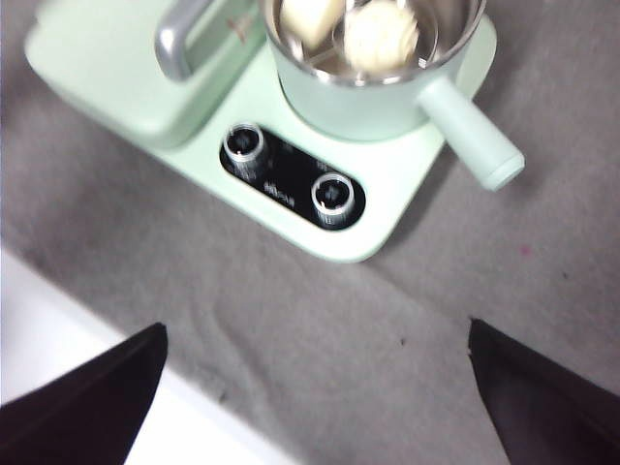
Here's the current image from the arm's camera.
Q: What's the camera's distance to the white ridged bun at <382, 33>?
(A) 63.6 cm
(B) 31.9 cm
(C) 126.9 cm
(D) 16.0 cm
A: B
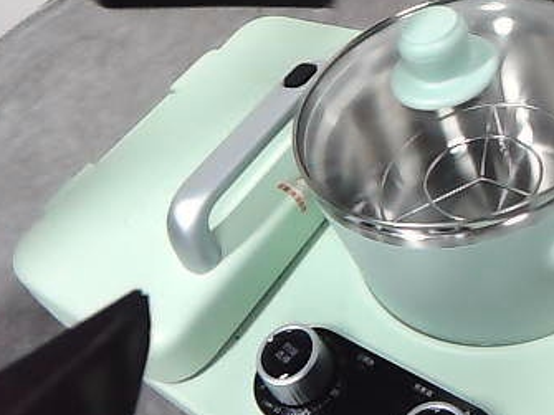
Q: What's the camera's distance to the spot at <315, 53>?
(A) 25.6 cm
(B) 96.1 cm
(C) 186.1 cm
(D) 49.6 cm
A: D
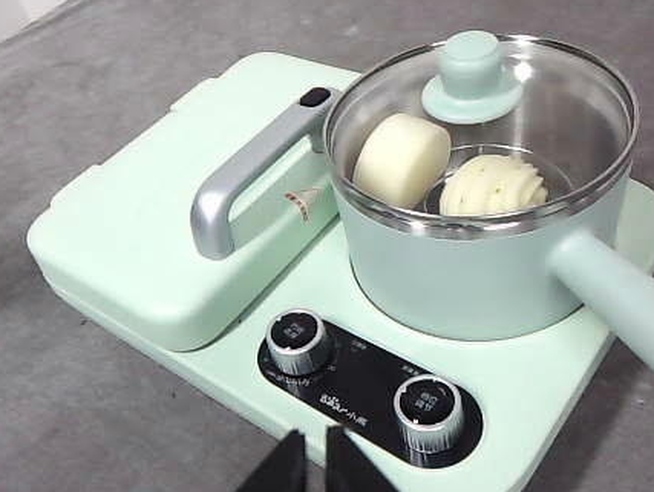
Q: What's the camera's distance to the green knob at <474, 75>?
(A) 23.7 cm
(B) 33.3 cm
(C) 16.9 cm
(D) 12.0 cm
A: B
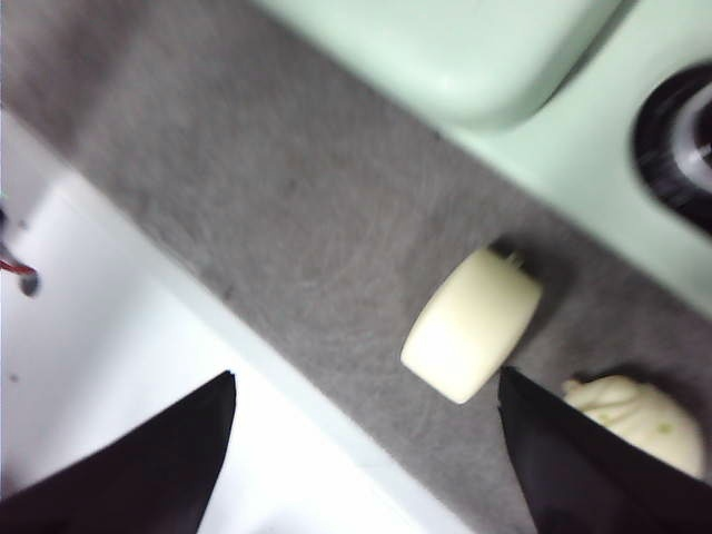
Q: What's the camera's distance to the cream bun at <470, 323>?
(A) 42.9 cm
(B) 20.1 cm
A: B
